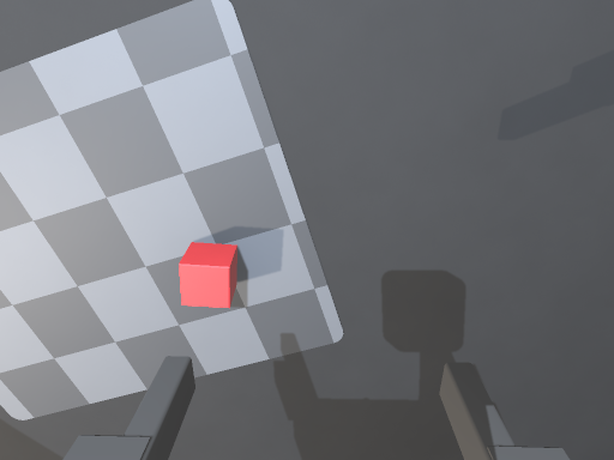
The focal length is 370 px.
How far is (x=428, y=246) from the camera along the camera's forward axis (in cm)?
26.8

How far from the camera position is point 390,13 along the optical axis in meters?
0.207

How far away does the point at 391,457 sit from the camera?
36.4 cm

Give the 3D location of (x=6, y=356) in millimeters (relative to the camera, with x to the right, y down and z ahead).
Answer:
(-243, 103, 303)

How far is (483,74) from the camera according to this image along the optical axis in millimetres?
221

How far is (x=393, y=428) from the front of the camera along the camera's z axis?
347mm

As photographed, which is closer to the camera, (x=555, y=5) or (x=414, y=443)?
(x=555, y=5)

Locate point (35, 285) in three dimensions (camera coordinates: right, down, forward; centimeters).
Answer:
(-20.0, 4.1, 27.6)

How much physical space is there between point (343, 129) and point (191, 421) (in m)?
0.288

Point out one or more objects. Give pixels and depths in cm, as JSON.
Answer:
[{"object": "block", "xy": [209, 274], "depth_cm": 23.7}]

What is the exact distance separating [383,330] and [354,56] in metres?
0.201

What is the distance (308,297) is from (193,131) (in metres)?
0.143

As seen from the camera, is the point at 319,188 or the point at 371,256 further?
the point at 371,256

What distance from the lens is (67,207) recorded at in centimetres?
25.1

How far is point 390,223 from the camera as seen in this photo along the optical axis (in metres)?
0.260

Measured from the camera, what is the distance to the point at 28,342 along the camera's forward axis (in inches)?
11.72

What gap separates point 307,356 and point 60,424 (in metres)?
0.236

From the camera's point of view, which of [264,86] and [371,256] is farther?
[371,256]
